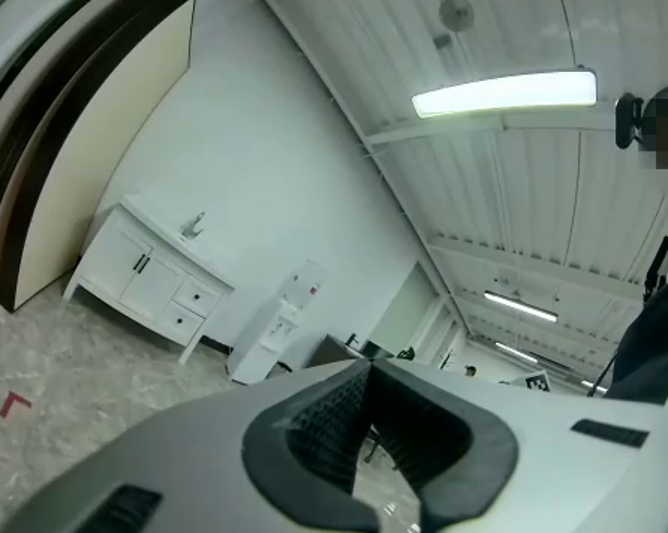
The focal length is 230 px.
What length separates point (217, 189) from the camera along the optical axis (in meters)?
1.862

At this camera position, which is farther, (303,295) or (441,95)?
(303,295)

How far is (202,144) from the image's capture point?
1.675 m

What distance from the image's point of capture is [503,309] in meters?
3.619

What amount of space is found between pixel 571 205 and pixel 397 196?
1988 millimetres

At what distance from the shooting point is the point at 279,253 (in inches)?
92.82

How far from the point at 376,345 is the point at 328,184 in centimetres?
257.8

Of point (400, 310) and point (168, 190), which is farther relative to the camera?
point (400, 310)

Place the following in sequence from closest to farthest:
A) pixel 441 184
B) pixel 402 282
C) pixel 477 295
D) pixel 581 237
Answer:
1. pixel 581 237
2. pixel 441 184
3. pixel 402 282
4. pixel 477 295

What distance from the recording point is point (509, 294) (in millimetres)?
3312

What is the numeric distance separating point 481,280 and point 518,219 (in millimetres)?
1968

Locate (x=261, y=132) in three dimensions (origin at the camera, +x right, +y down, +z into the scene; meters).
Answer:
(-0.701, -1.218, 1.896)

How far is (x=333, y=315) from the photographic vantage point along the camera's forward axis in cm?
298.2

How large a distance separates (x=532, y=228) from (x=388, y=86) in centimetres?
212.6

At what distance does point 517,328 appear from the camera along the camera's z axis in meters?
3.852

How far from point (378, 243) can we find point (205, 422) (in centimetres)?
311.0

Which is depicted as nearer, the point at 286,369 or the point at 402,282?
the point at 286,369

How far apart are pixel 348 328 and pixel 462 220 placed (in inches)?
85.95

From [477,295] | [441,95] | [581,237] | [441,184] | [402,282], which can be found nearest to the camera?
[441,95]

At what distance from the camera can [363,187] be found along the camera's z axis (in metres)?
2.698

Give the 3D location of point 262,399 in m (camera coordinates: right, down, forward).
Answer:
(-0.030, 0.053, 0.085)

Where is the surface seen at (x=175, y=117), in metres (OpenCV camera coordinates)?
(-1.323, -1.165, 1.483)

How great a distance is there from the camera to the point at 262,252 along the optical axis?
2.254 meters
